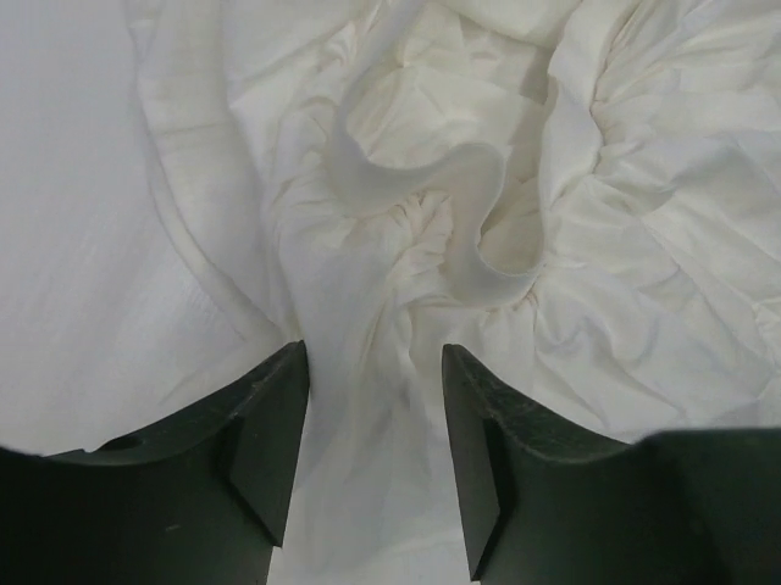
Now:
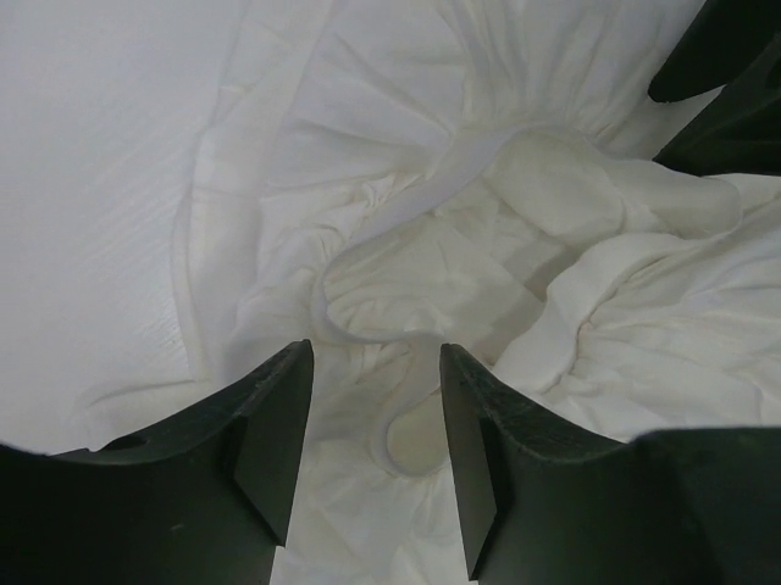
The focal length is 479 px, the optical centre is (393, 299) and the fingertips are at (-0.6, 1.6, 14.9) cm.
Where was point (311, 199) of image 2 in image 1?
[282, 82]
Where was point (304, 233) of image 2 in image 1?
[294, 115]
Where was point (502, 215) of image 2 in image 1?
[466, 38]
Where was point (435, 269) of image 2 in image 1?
[429, 117]
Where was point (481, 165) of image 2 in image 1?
out of view
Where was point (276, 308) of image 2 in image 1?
[304, 196]
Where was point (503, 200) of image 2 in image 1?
[462, 15]
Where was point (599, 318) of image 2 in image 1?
[605, 90]
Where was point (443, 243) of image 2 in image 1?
[425, 85]
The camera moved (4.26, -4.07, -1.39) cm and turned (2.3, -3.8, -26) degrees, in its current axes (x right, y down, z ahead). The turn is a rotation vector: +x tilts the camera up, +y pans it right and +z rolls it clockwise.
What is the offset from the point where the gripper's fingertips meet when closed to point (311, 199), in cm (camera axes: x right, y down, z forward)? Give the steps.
Same point in image 1: (282, 82)
Lens distortion: small
With the camera's turn undone = (282, 82) rotated by (-2.3, 3.8, 26) degrees = (415, 87)
Parallax in y = 87 − 199 = -112 px
Pixels from centre = 87 − 299 = -212 px
Depth = (focal length × move down − pixels from centre × move ahead) / parallax = (479 × (-4.07) − (-212) × (-1.39)) / (-112) = (-1949.53 − 294.68) / (-112) = -2244.21 / (-112) = 20.0 cm
Right of the camera = (x − centre x) × depth / focal length = (311 − 393) × 20.0 / 479 = -3.4 cm
Down from the camera = (y − centre y) × depth / focal length = (199 − 299) × 20.0 / 479 = -4.2 cm
Offset = (right, down, depth) − fingertips = (-3.4, -4.2, 20.0) − (-0.6, 1.6, 14.9) = (-2.8, -5.8, 5.1) cm
Between the fingers? no
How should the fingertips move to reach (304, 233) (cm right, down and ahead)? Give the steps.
Same point in image 1: (294, 115)
Lens distortion: small
With the camera's turn undone = (294, 115) rotated by (-2.3, 3.8, 26) degrees = (411, 120)
Parallax in y = 120 − 233 = -113 px
Pixels from centre = 120 − 299 = -179 px
Depth = (focal length × move down − pixels from centre × move ahead) / parallax = (479 × (-4.07) − (-179) × (-1.39)) / (-113) = (-1949.53 − 248.81) / (-113) = -2198.34 / (-113) = 19.5 cm
Right of the camera = (x − centre x) × depth / focal length = (304 − 393) × 19.5 / 479 = -3.6 cm
Down from the camera = (y − centre y) × depth / focal length = (233 − 299) × 19.5 / 479 = -2.7 cm
Offset = (right, down, depth) − fingertips = (-3.6, -2.7, 19.5) − (-0.6, 1.6, 14.9) = (-3.0, -4.3, 4.6) cm
Between the fingers? no
